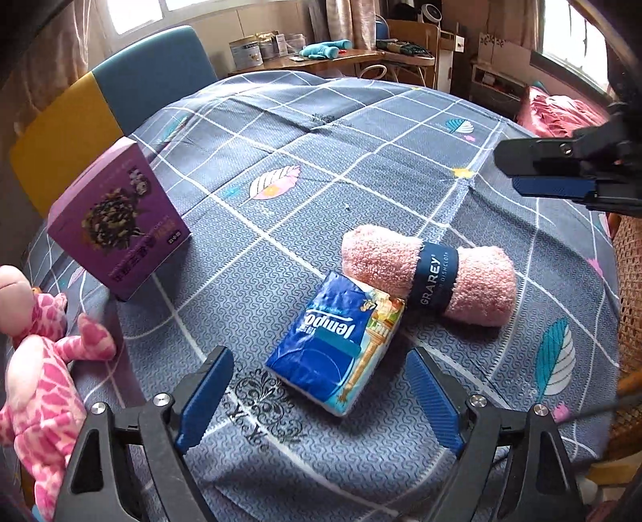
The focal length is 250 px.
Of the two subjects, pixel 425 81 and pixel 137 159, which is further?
pixel 425 81

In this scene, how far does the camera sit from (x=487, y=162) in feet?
0.76

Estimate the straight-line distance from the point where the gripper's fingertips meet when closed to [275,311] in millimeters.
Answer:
51

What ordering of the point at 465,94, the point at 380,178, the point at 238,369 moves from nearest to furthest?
the point at 238,369 → the point at 380,178 → the point at 465,94

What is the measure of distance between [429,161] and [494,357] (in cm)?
22.8

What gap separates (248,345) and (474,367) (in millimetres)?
150

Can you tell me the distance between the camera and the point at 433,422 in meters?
0.07

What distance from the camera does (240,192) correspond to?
248mm

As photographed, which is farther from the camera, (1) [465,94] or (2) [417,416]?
(1) [465,94]

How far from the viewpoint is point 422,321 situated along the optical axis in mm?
151

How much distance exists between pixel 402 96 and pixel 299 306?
476 millimetres

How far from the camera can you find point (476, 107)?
35.8 cm

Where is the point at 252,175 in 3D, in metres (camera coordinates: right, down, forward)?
(-0.077, -0.121, 0.261)

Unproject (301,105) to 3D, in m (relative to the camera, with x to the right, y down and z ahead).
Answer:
(-0.030, -0.298, 0.343)

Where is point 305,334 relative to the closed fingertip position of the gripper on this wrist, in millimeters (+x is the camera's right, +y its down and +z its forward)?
(-7, -5, 0)

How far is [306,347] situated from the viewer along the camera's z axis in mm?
127

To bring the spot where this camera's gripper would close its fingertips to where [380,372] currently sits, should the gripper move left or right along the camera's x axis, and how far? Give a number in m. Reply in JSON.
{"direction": "right", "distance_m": 0.038}

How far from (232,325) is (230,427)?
73 millimetres

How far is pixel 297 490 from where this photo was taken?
10.1 centimetres

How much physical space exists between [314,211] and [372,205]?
0.05 meters

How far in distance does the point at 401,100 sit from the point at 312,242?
1.289 ft

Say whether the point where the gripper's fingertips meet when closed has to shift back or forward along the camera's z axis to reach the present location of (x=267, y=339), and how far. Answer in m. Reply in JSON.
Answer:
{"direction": "forward", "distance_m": 0.030}

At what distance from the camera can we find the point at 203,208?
0.792ft

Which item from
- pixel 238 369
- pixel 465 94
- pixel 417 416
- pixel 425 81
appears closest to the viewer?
pixel 417 416

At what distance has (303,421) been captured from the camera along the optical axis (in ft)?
0.42

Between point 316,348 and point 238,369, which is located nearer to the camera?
point 316,348

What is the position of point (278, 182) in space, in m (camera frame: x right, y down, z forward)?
(-0.044, -0.106, 0.250)
